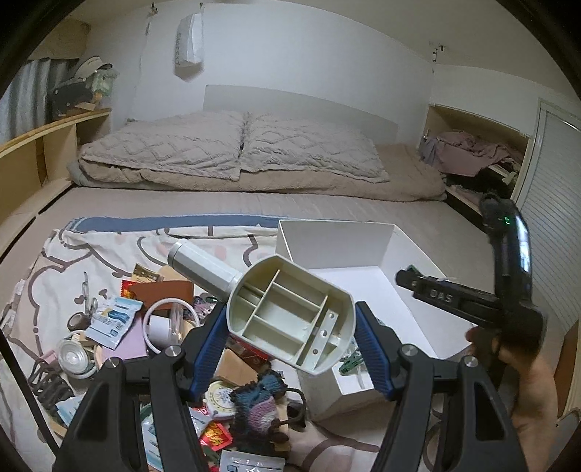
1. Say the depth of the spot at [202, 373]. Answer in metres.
0.067 metres.
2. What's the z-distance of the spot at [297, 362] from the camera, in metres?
0.092 metres.
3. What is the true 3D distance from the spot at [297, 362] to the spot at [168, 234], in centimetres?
46.3 centimetres.
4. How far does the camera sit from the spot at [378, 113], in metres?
1.157 metres.
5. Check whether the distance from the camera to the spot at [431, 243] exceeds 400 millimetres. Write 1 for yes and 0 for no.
1
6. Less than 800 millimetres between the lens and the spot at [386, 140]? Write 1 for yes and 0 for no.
0
